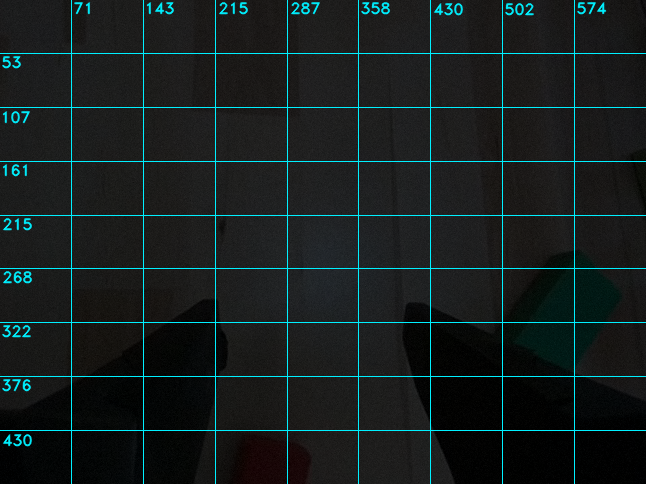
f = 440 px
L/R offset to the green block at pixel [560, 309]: Right 10.9 cm
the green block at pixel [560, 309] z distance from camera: 18.4 cm
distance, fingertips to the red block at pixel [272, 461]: 7.3 cm
